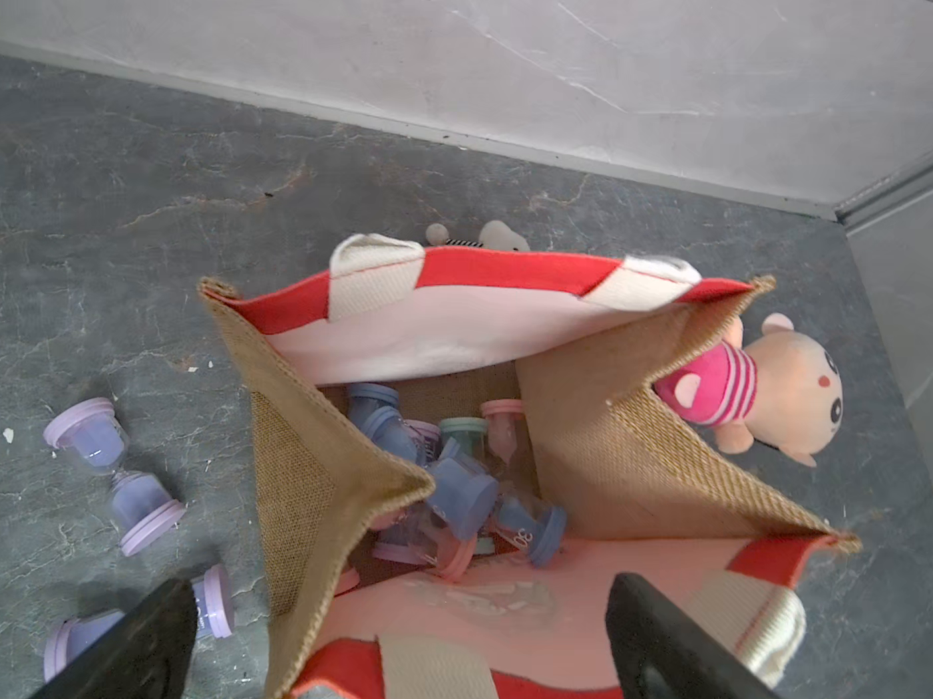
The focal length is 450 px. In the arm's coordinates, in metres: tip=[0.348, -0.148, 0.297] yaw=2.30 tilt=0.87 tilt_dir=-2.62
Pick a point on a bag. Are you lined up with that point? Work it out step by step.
Bag: pixel (581, 449)
Spot straight below the gripper: (317, 563)
Offset right in the image ≈ 0.142 m
Offset up in the image ≈ 0.060 m
Image right, in the arm's axes = (cos(yaw), sin(yaw)) = (cos(2.30), sin(2.30)) = (-0.666, 0.746)
Image up, in the arm's axes = (-sin(yaw), cos(yaw)) = (-0.746, -0.666)
Move = offset right × image right + offset up × image up = 0.142 × (-0.666, 0.746) + 0.060 × (-0.746, -0.666) = (-0.139, 0.066) m
Target = tip + move = (0.348, -0.148) + (-0.139, 0.066) = (0.209, -0.082) m
Length of the move = √((-0.139)² + 0.066²) = 0.154 m
Lined up (within 0.02 m)? 0.154 ≥ 0.02, so no
